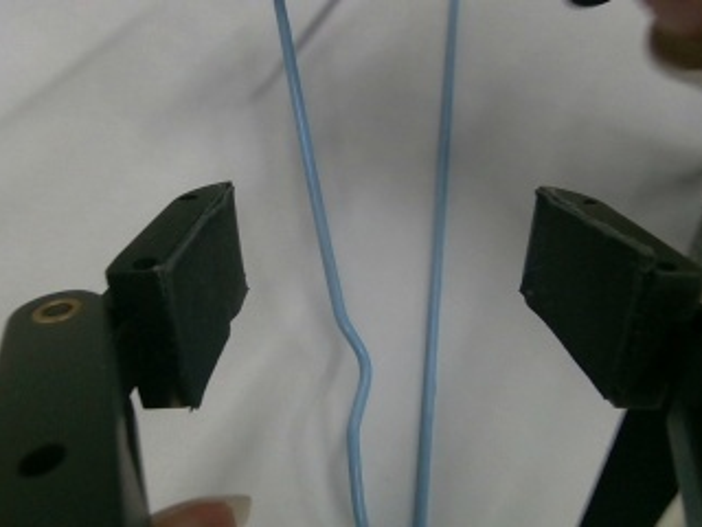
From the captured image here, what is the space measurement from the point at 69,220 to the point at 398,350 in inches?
5.29

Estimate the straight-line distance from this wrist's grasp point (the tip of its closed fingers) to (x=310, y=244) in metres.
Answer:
0.092

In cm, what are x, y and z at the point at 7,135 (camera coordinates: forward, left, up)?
(18.1, 13.0, 4.9)

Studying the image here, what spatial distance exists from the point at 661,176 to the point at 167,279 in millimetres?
276

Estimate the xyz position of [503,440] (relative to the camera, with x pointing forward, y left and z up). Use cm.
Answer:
(19.2, -6.2, -7.2)

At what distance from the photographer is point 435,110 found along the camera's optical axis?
0.769 feet

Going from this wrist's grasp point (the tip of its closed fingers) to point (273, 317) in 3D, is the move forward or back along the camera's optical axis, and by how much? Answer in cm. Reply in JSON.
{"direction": "forward", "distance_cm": 7.7}

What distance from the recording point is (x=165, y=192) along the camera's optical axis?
0.189 metres

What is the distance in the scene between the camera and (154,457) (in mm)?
160

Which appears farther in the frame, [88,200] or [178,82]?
[178,82]

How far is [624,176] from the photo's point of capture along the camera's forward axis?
0.828ft

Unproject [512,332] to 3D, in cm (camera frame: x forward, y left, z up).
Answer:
(20.8, -7.1, -3.0)

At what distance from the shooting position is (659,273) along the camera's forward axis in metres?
0.076

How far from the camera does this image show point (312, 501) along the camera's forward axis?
0.548 feet

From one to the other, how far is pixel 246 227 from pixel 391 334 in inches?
2.87

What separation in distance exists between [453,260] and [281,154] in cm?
8.8

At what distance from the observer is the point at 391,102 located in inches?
9.03

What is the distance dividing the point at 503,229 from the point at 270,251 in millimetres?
109

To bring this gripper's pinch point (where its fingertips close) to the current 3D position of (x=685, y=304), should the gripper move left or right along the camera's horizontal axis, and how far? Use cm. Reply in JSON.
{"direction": "right", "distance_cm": 4.8}

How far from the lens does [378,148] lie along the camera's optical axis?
0.220 meters

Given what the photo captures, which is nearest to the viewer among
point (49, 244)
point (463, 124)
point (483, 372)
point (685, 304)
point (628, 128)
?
point (685, 304)

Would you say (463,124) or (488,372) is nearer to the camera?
(488,372)

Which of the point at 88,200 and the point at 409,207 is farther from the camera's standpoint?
the point at 409,207

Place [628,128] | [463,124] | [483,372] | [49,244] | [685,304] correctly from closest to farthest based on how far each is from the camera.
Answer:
[685,304], [49,244], [483,372], [463,124], [628,128]

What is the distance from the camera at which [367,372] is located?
0.610ft

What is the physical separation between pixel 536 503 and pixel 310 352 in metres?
0.108

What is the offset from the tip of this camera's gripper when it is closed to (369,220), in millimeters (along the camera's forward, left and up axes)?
(100, -2, 14)
